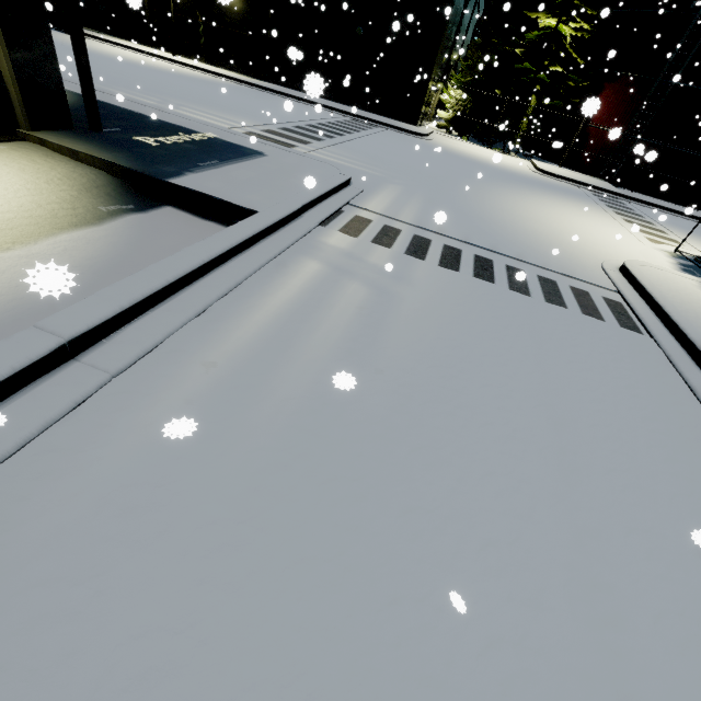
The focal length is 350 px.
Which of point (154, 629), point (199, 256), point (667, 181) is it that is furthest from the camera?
point (667, 181)

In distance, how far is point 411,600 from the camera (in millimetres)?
2264

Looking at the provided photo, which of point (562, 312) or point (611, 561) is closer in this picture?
point (611, 561)

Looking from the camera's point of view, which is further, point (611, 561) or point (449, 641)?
point (611, 561)

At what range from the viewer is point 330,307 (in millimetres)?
4758

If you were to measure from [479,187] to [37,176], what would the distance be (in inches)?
533

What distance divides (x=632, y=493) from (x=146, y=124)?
12.2 m

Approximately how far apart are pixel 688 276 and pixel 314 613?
11.9 m

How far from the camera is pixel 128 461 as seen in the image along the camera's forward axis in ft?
8.38

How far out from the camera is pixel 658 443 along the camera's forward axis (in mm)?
4062

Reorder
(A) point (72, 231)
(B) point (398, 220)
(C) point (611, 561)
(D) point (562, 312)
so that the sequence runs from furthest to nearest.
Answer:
(B) point (398, 220) → (D) point (562, 312) → (A) point (72, 231) → (C) point (611, 561)

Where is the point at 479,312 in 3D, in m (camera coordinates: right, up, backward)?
(2.04, 0.60, -5.57)

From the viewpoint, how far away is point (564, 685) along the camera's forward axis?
2104 mm

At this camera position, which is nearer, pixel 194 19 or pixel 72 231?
pixel 72 231

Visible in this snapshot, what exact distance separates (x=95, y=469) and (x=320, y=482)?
5.23 feet

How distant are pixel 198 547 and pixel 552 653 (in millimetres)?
2344

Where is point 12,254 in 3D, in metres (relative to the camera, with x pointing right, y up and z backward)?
(-4.16, 1.18, -4.31)

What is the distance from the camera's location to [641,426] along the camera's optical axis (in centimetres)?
422

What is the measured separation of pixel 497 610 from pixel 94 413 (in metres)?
3.29

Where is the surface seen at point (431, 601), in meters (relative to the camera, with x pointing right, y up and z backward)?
(0.53, -1.64, -2.29)

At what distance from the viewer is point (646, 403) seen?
15.2 feet

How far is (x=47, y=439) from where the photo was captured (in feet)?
8.36

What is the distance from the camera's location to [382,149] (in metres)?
15.9
